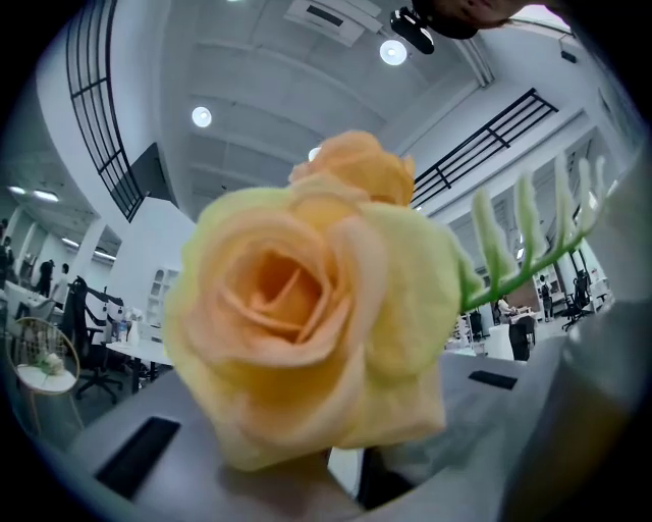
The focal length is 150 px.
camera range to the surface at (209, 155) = 4.28 m
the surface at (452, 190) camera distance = 2.04 m
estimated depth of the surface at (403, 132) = 3.35 m
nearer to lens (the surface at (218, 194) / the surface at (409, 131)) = the surface at (409, 131)
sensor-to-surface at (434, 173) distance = 2.59 m
